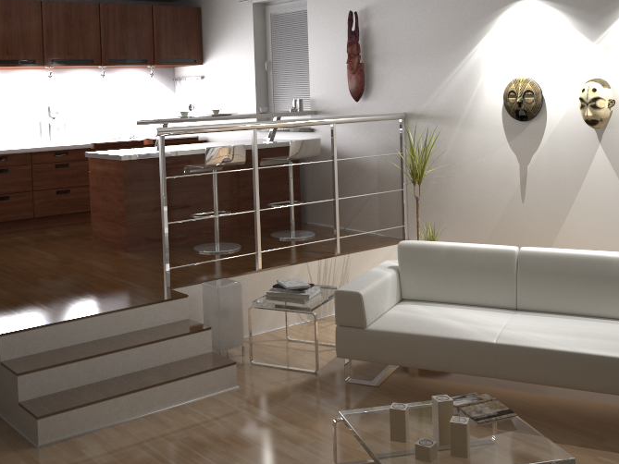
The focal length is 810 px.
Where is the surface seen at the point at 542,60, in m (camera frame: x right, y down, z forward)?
(1.60, -1.18, 5.60)

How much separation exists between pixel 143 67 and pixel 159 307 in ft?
15.4

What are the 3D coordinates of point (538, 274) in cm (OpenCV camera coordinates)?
(131, 23, 483)

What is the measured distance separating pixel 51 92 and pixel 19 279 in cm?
326

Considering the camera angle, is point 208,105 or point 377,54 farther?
point 208,105

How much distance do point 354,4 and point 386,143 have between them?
125cm

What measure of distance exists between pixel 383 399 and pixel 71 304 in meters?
1.93

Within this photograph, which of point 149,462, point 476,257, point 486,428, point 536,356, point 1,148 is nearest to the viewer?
point 486,428

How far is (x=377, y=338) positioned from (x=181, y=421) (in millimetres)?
1142

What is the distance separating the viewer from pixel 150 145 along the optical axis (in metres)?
8.44

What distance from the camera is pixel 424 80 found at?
21.1 feet

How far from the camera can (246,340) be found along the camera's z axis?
5717 millimetres

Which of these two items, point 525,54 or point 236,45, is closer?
point 525,54

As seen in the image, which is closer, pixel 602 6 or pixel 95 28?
pixel 602 6

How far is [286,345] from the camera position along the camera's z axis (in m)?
5.61

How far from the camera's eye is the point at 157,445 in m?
4.08

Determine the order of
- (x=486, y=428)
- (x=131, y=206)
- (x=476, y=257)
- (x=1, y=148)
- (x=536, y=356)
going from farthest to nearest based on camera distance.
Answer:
(x=1, y=148) > (x=131, y=206) > (x=476, y=257) > (x=536, y=356) > (x=486, y=428)

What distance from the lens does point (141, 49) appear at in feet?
27.0

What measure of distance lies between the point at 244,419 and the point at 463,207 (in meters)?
2.71

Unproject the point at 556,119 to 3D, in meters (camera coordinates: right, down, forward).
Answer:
(1.68, -0.77, 5.60)

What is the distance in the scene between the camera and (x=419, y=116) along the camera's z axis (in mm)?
6513

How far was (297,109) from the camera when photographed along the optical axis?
7503mm

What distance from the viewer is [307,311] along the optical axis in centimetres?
501
